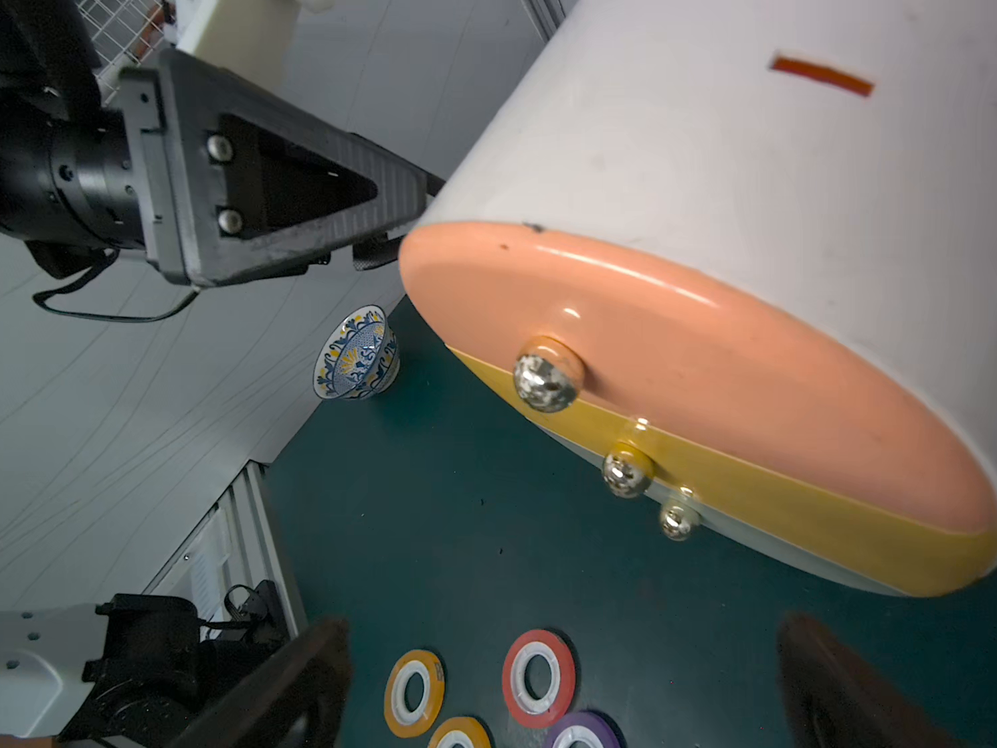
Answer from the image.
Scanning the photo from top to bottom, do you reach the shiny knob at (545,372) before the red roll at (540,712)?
Yes
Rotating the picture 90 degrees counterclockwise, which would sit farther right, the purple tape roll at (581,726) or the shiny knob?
The purple tape roll
